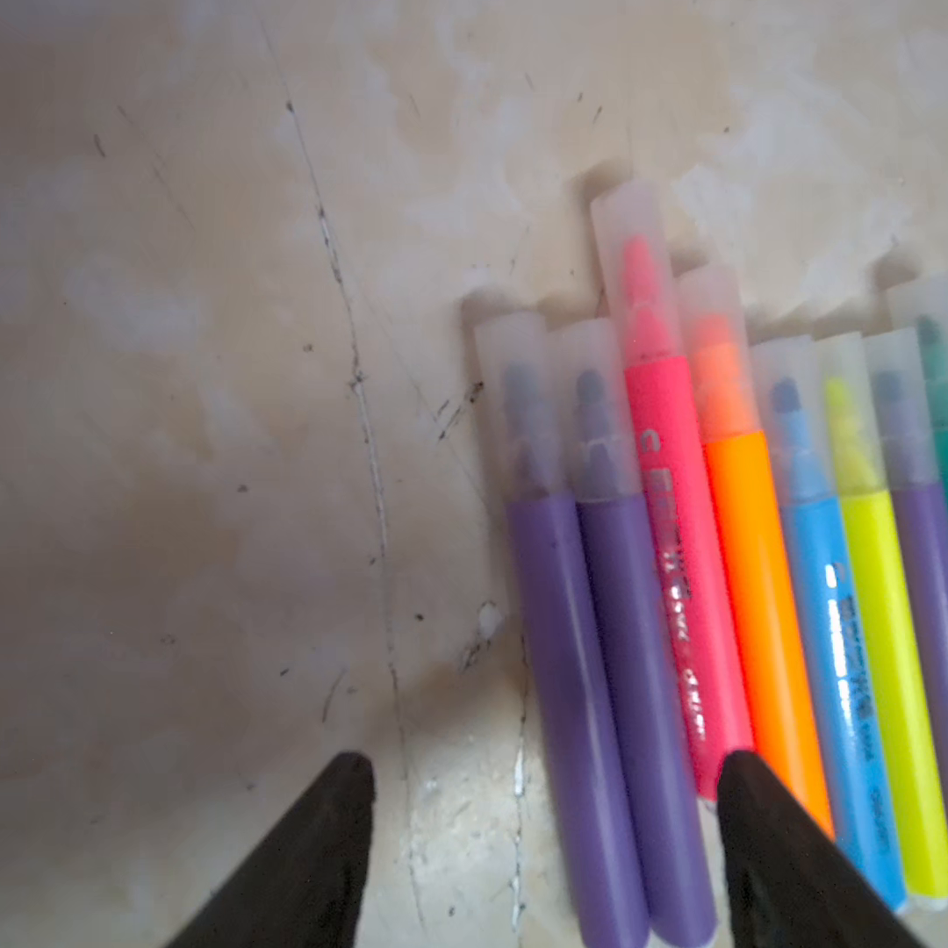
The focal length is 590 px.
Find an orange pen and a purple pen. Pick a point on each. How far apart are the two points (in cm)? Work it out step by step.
Orange pen: pixel (711, 309), depth ≈ 13.2 cm
Purple pen: pixel (559, 620), depth ≈ 12.4 cm
Difference across the image ≈ 7.1 cm
Depth difference = 13.2 − 12.4 = 0.8 cm
Distance = √(difference across the image² + depth difference²) = √(7.1² + 0.8²) = 7.1 cm
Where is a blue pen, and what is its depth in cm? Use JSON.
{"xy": [787, 378], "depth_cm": 13.7}
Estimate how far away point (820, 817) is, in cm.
13.5
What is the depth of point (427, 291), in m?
0.128
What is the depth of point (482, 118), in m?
0.131
